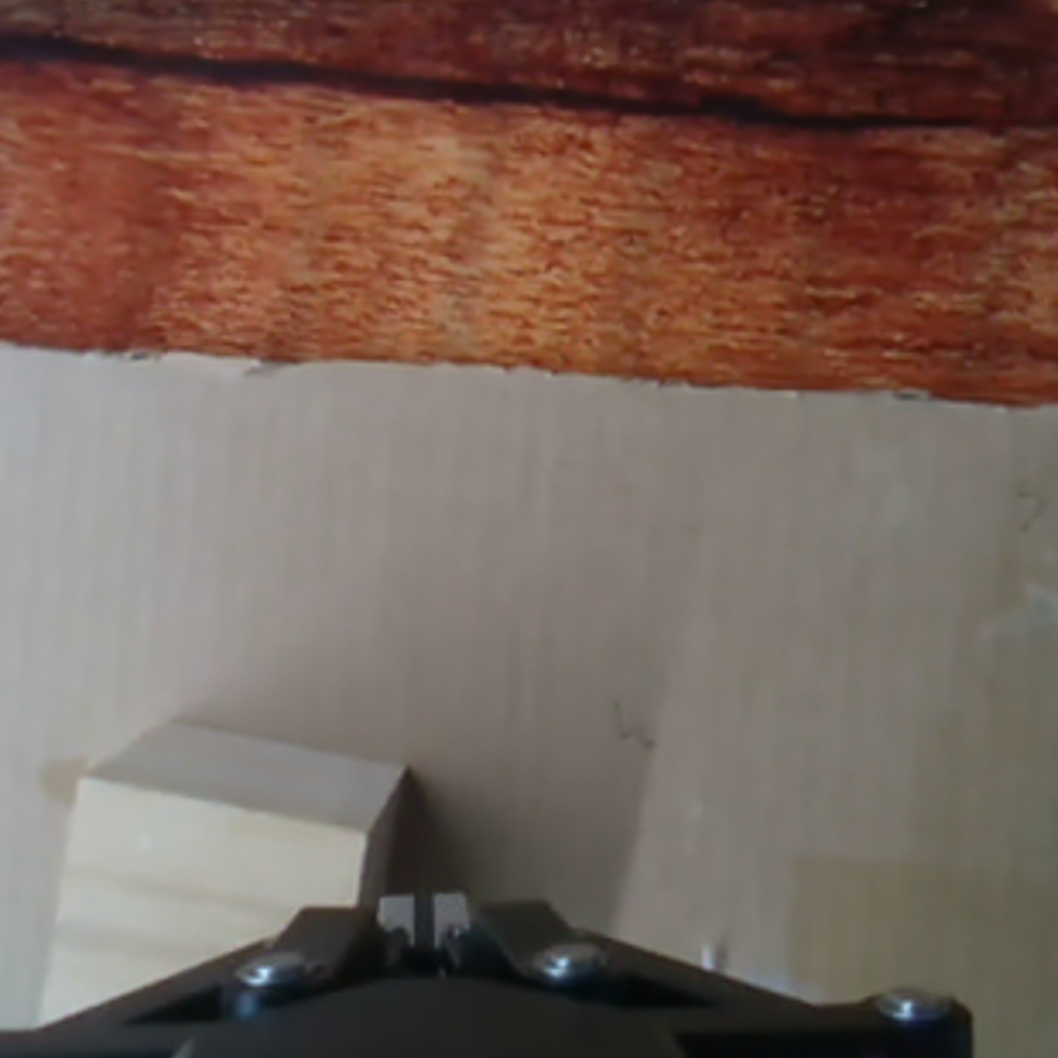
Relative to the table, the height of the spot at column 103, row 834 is 0.060 m.
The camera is 0.361 m above the table.
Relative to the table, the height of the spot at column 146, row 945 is 0.061 m.
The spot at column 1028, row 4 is 0.000 m above the table.
